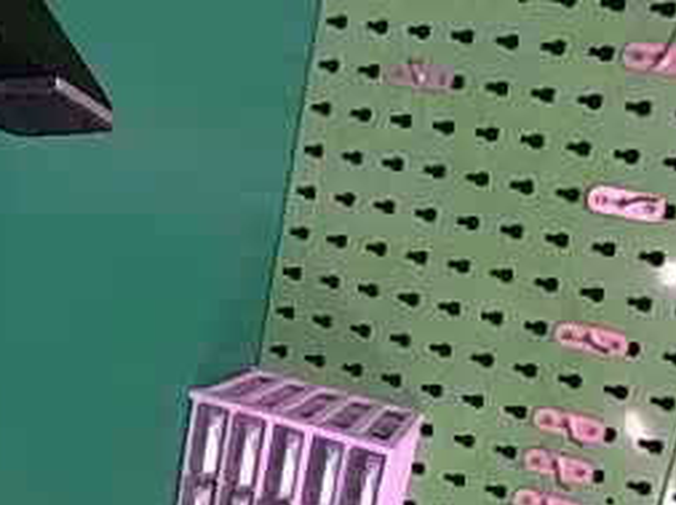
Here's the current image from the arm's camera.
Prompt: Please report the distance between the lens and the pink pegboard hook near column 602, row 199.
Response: ~61.8 centimeters

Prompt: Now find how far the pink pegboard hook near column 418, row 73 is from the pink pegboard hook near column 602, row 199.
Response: ~24.8 centimeters

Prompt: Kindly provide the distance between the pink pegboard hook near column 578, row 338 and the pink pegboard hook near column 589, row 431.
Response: ~10.7 centimeters

